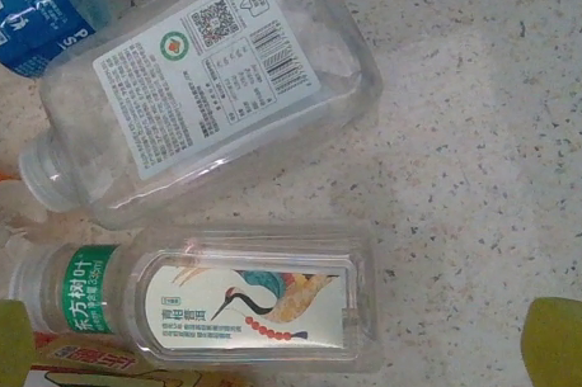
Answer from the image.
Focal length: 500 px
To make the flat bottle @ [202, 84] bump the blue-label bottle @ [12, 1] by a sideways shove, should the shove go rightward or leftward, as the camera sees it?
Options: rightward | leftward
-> leftward
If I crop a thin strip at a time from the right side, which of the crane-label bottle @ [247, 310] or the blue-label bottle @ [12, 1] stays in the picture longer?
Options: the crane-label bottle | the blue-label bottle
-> the blue-label bottle
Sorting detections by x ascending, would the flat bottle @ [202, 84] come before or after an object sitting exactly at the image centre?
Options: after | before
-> before
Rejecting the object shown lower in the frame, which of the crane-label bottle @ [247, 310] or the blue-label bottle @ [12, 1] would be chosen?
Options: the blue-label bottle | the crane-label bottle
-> the blue-label bottle
